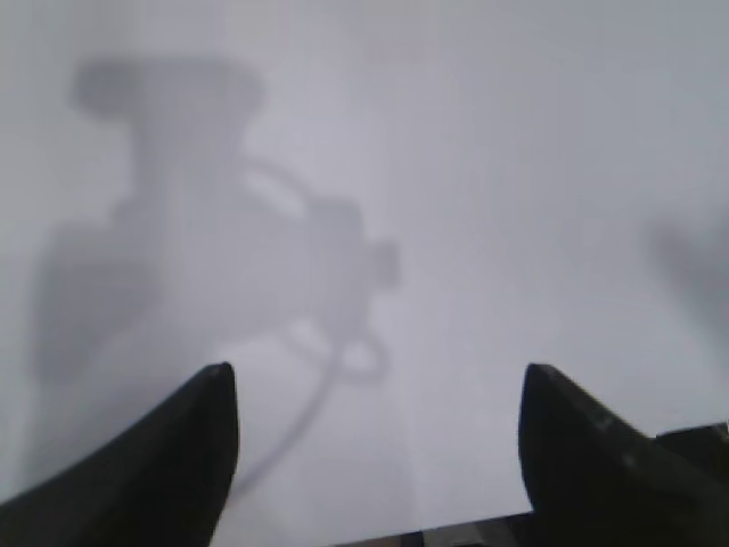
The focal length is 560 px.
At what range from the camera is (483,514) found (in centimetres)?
25.1

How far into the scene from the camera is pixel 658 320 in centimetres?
25.7

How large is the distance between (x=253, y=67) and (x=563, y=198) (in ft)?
0.51

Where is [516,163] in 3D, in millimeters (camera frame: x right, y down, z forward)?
(70, -42, 260)

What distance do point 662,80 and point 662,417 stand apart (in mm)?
154

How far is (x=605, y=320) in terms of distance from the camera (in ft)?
0.84

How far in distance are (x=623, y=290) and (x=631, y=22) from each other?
12.5 centimetres

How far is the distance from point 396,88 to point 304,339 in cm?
12.4

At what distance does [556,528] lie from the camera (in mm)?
95

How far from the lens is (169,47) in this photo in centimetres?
26.3

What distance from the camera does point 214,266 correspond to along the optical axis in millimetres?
258

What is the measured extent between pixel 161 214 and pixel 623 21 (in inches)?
9.16

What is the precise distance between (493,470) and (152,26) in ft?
0.84

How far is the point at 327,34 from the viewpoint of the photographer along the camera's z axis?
10.36 inches

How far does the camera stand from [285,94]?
0.26 meters

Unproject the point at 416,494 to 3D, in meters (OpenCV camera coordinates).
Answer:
(0.023, 0.107, 0.251)

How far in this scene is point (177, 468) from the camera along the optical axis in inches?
3.36

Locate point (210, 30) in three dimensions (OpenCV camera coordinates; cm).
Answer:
(-7.2, -10.5, 26.3)
